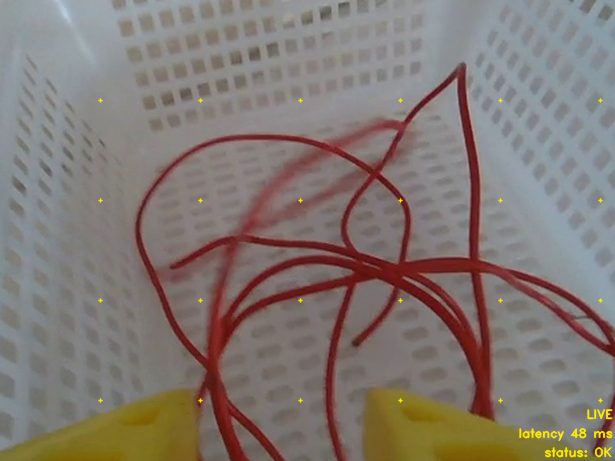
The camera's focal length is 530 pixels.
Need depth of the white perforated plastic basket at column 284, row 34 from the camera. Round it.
approximately 28 cm
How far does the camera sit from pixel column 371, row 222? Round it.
approximately 27 cm
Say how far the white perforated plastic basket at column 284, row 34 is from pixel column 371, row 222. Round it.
approximately 11 cm
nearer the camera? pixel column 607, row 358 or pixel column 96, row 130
pixel column 607, row 358
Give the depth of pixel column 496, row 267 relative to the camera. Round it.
approximately 25 cm
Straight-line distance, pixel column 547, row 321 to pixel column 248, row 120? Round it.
approximately 18 cm
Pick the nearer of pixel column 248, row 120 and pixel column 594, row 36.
pixel column 594, row 36
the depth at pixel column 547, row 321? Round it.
approximately 23 cm
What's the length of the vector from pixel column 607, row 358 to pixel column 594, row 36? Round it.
approximately 13 cm
